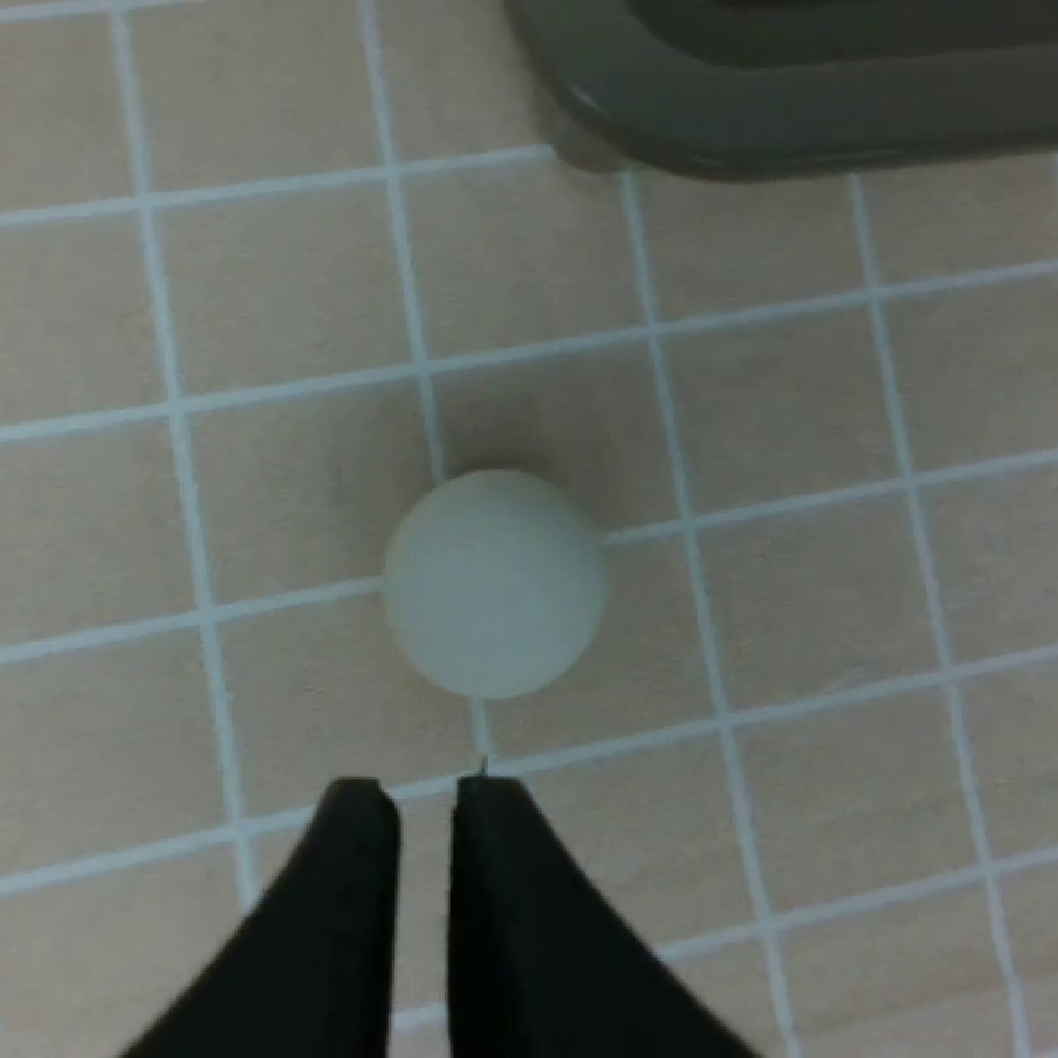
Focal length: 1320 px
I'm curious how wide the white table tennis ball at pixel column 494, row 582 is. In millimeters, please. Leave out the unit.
40
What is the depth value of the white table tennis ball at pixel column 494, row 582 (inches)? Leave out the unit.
9.2
